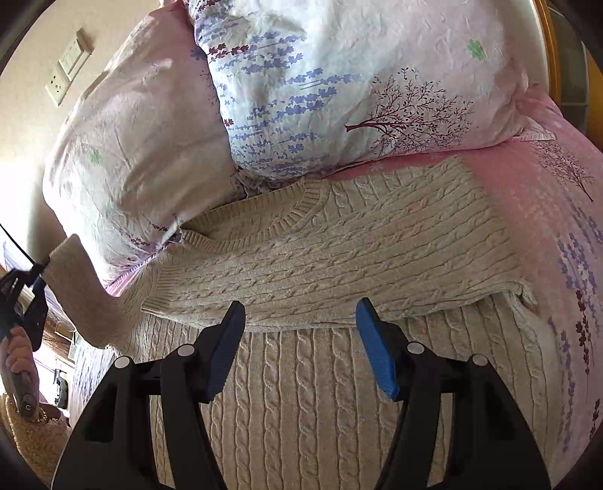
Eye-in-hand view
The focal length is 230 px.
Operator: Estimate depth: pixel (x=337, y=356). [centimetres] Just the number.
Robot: 14.7
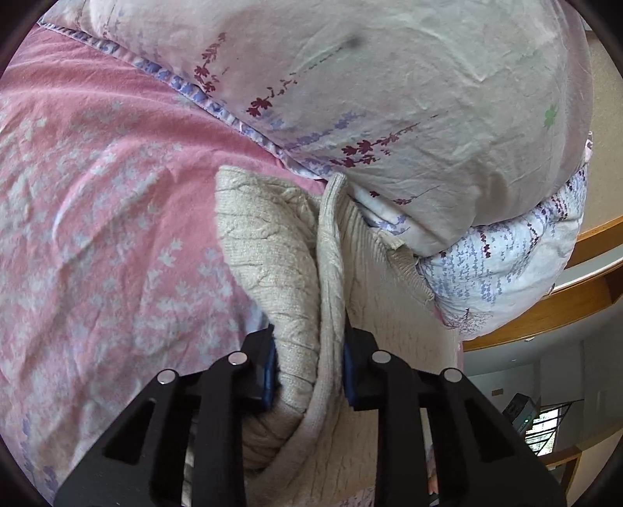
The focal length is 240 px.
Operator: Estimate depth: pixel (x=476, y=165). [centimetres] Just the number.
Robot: 12.3
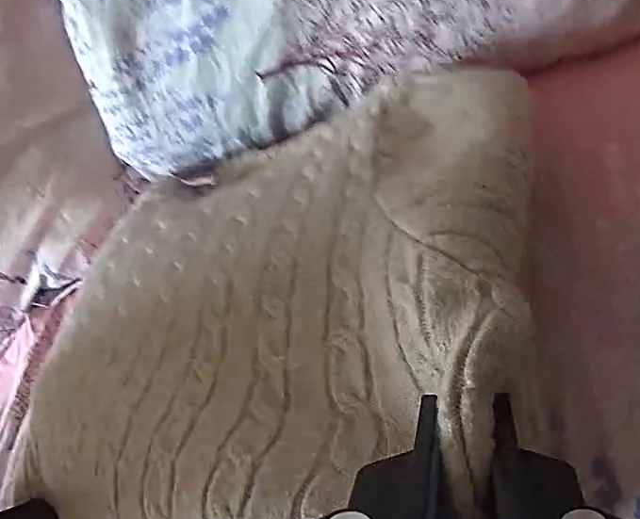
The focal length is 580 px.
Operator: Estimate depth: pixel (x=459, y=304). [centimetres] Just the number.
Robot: 12.2
